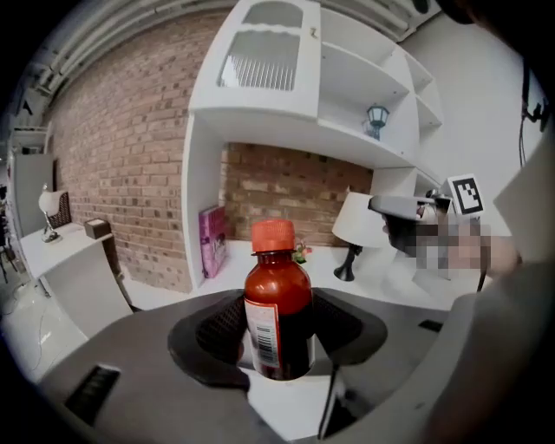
Prompt: I want to know how far point (271, 310) is from the orange cap at pixel (274, 236). Answer in a sentence.
Response: It's about 0.045m.

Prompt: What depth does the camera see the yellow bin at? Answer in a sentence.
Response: No yellow bin in view, so I can't say.

Prompt: Point (381, 188) nearer to the lens than point (362, 157)? True or false?
Response: false

